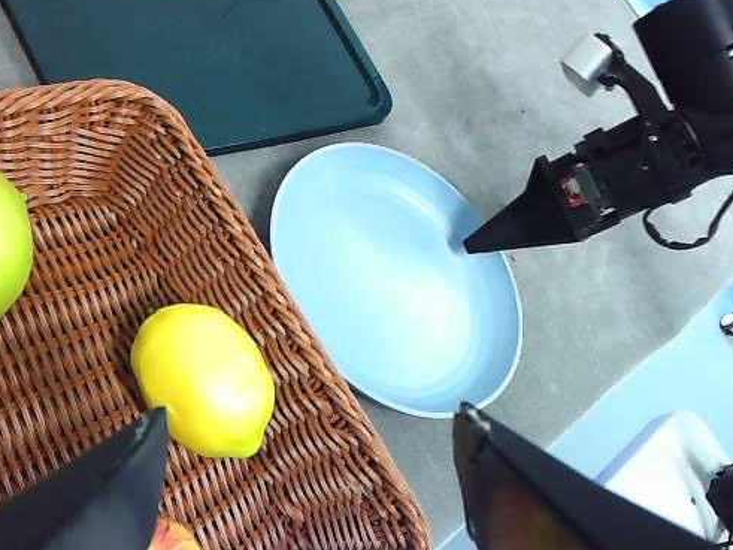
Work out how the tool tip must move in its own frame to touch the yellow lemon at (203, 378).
Go 48 mm left, 68 mm down and 150 mm forward.
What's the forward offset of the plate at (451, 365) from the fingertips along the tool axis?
Still 303 mm.
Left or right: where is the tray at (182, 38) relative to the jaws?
Easy: left.
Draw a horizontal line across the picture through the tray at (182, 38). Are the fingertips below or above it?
The fingertips appear below the tray at (182, 38) in the picture.
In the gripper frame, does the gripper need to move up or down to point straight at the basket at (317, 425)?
To aim directly at the basket at (317, 425), the end effector must shift, in its own frame, down.
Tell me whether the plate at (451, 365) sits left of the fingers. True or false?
false
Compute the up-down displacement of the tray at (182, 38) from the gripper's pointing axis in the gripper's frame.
71 mm up relative to the gripper axis.
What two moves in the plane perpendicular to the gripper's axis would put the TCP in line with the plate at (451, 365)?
Aligning the claw with the plate at (451, 365) in gripper coordinates takes 95 mm right and 139 mm down.
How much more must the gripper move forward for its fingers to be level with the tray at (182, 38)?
Still 384 mm.
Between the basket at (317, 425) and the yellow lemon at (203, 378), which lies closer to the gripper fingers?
closer: the yellow lemon
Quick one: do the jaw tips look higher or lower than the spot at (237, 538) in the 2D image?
In the 2D image, the jaw tips appear higher than the spot at (237, 538).
